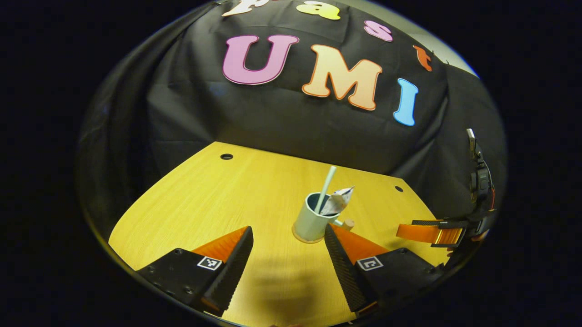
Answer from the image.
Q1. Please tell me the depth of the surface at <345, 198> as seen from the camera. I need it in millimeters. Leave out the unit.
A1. 223

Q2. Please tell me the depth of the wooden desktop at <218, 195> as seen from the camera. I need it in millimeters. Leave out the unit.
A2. 350

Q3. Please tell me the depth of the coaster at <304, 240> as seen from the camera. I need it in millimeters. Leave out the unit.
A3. 284

